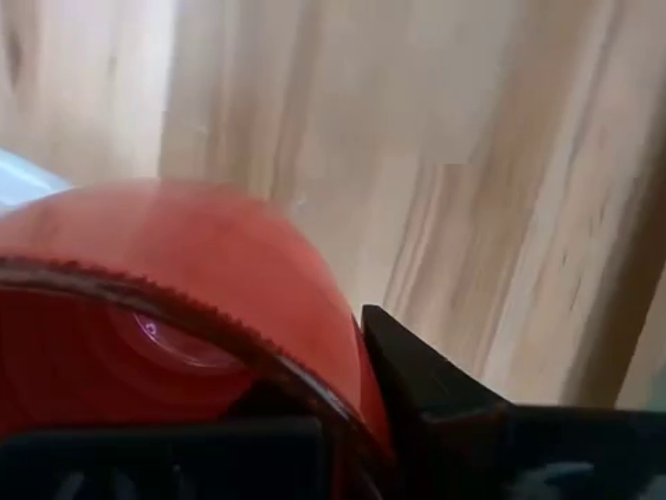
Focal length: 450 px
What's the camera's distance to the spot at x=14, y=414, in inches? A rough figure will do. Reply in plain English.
The camera's distance to the spot at x=14, y=414 comes out to 4 inches.
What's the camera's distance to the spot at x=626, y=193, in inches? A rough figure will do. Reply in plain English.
The camera's distance to the spot at x=626, y=193 comes out to 9 inches.
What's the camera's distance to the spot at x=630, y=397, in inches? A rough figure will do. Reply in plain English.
The camera's distance to the spot at x=630, y=397 comes out to 8 inches.
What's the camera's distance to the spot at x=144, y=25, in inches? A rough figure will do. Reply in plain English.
The camera's distance to the spot at x=144, y=25 comes out to 6 inches.
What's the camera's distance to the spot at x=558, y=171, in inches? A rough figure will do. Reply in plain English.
The camera's distance to the spot at x=558, y=171 comes out to 8 inches.
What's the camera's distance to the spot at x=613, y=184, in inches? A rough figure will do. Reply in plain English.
The camera's distance to the spot at x=613, y=184 comes out to 9 inches.
